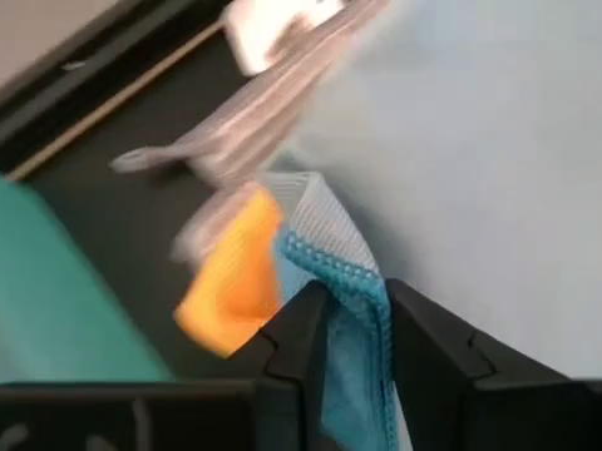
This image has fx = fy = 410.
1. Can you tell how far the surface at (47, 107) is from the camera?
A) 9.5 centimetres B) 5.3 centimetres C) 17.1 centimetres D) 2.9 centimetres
C
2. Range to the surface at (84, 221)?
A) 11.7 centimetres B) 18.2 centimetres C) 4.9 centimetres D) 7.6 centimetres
B
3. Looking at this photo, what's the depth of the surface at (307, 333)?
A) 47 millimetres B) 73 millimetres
B
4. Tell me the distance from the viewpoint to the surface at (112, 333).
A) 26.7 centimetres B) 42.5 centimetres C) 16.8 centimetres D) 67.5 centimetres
C
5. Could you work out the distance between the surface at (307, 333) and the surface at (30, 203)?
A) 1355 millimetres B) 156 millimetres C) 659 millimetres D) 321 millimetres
B
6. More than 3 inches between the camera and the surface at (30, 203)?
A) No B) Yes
B
